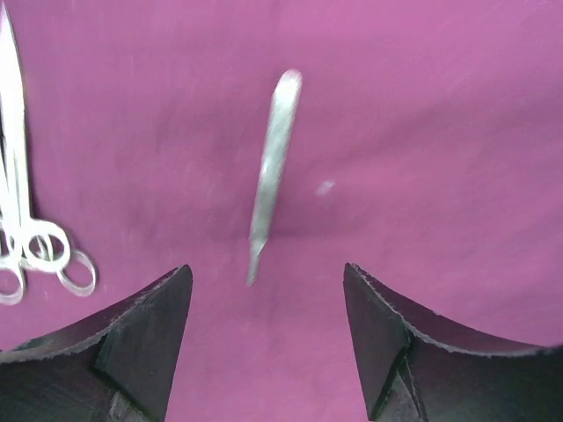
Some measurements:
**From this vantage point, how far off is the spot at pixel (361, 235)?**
roughly 8.3 inches

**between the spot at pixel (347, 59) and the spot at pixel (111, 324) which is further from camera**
the spot at pixel (347, 59)

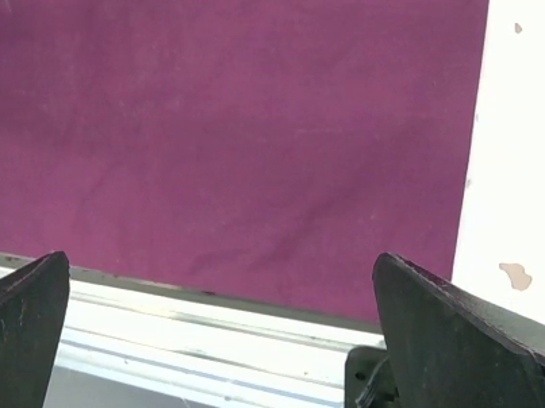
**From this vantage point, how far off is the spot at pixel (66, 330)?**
roughly 16.3 inches

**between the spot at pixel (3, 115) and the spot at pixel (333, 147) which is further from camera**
the spot at pixel (3, 115)

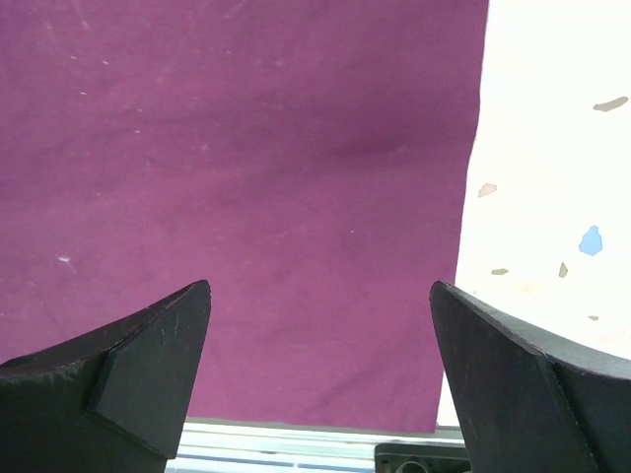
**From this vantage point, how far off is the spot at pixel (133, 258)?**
roughly 10.6 inches

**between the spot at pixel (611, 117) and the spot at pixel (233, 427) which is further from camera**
the spot at pixel (233, 427)

